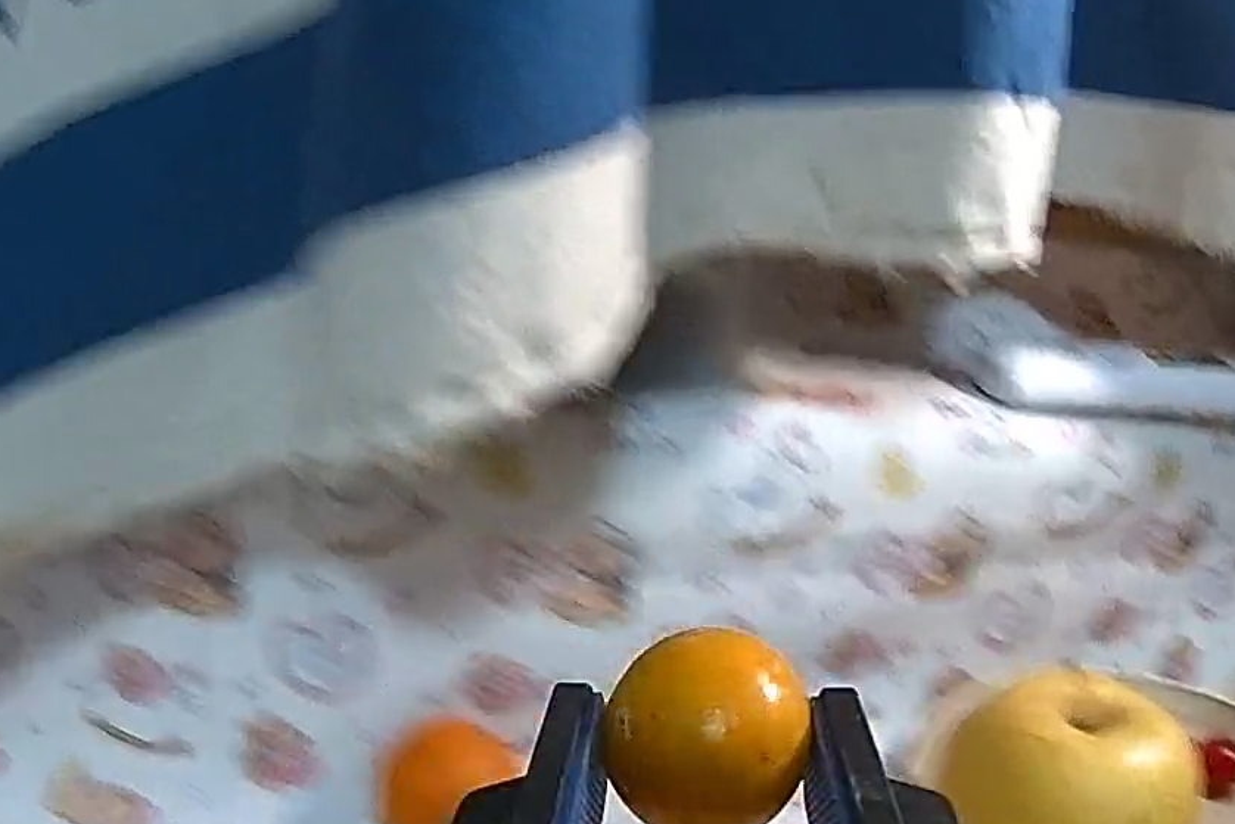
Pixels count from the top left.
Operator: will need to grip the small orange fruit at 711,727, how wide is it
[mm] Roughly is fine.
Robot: About 27mm.
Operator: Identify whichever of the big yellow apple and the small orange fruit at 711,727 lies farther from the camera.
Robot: The big yellow apple.
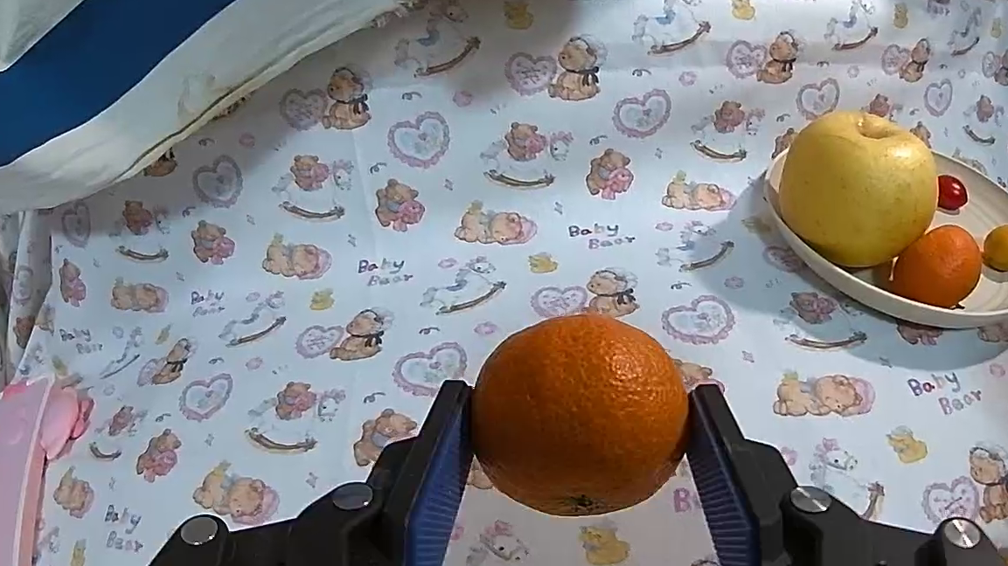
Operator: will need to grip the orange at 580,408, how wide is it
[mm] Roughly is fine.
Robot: About 45mm.
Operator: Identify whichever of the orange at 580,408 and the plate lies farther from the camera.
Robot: The plate.
